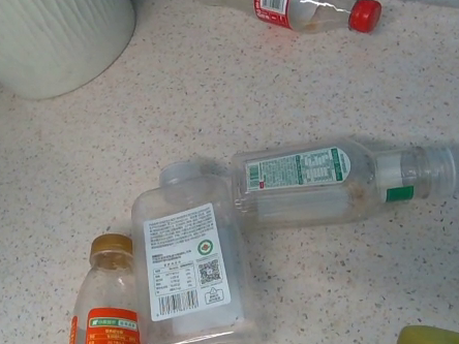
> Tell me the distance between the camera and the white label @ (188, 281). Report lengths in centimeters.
29.8 cm
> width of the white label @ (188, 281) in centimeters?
5.7 cm
